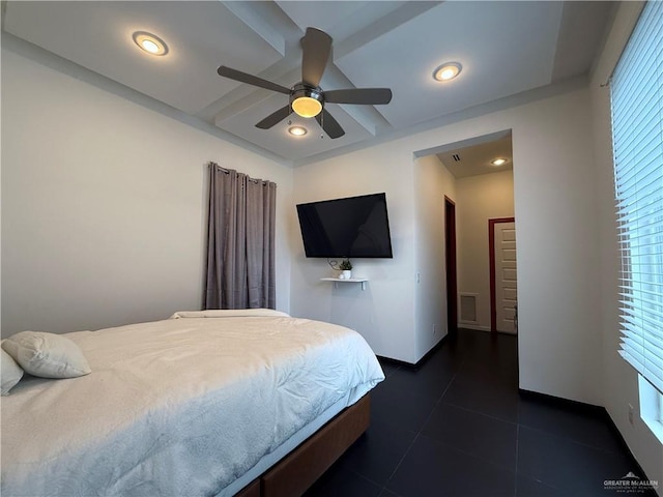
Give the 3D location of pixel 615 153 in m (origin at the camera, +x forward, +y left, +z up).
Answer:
(1.74, -1.87, 0.62)

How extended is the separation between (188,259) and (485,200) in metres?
4.75

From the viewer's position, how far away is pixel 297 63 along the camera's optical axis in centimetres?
218

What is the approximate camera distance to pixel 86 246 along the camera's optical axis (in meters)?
2.21

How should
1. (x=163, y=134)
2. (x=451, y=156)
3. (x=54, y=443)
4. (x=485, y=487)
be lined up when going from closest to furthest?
(x=54, y=443) < (x=485, y=487) < (x=163, y=134) < (x=451, y=156)

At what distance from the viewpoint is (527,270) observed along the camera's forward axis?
7.91ft

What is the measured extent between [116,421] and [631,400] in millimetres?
2668

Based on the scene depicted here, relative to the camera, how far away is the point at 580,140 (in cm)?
222

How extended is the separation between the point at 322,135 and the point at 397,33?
1.48 meters

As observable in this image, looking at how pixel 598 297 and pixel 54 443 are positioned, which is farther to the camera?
pixel 598 297

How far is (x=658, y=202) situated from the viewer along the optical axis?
1.30m

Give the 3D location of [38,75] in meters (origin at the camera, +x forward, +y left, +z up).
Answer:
(2.03, 2.24, 1.33)

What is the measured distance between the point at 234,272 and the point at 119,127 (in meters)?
1.76

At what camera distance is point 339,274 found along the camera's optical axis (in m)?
3.54

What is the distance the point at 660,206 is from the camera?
4.25ft

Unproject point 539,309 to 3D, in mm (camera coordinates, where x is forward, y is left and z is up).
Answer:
(2357, -1852, -540)

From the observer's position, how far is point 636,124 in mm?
1462

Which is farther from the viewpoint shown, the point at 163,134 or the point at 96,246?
the point at 163,134

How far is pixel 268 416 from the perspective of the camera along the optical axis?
1196 mm

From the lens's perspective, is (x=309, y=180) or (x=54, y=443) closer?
(x=54, y=443)

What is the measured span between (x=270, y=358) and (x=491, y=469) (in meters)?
1.50

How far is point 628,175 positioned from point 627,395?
1.37m

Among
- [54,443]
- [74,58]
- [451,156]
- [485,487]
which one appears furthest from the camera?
[451,156]
